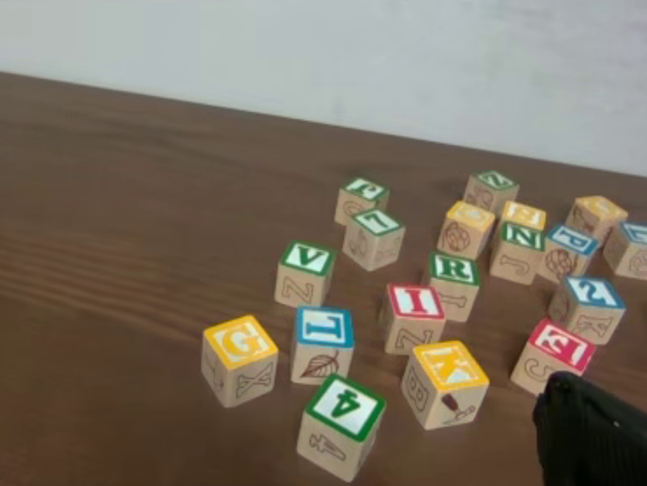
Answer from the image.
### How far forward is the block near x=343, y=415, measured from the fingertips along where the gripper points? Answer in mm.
about 120 mm

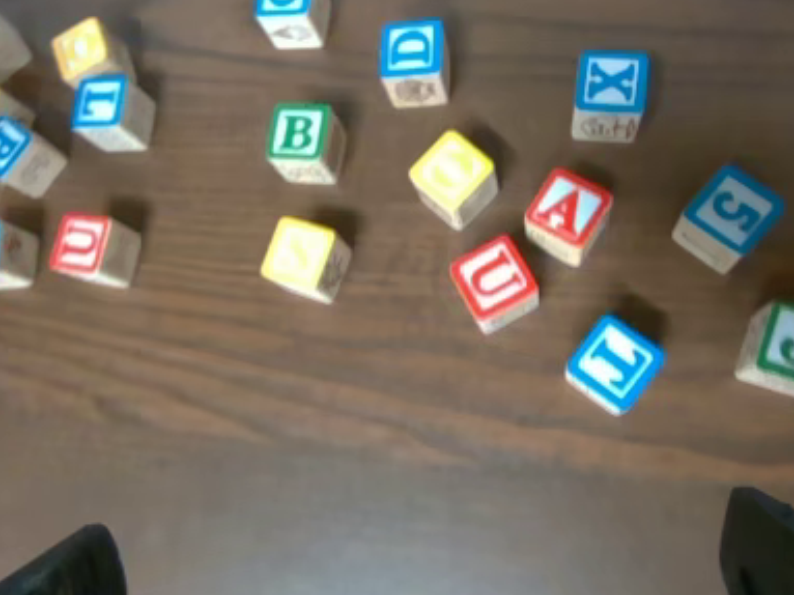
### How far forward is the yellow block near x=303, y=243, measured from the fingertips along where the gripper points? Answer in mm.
about 235 mm

